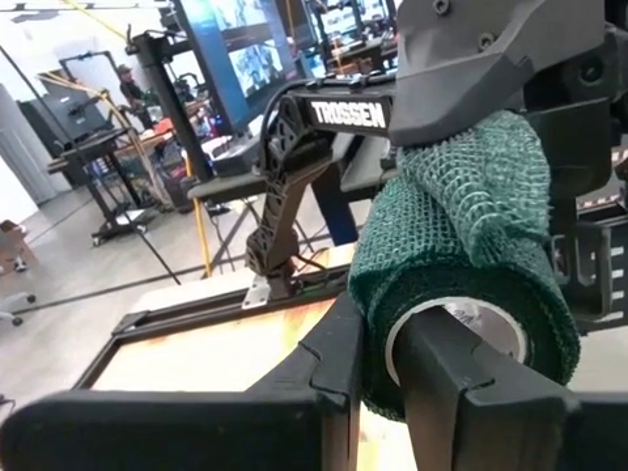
Tell me how far it is between point (262, 308) and the dark green bandage roll at (466, 262). In metres, please.
0.716
Camera distance of the dark green bandage roll at (466, 262)? In metres, please.
0.085
Please tell me the depth of point (317, 402) as seen from the camera. In metres, please.
0.037
camera to point (255, 313) distance pls
In metres, please.
0.785
What's the distance from my viewpoint to point (1, 175)? In metres, please.
4.692
I want to know how far point (262, 308) is from the camera. In metres, please.
0.779
Check which of point (581, 438) and point (339, 206) is farther from the camera.
point (339, 206)
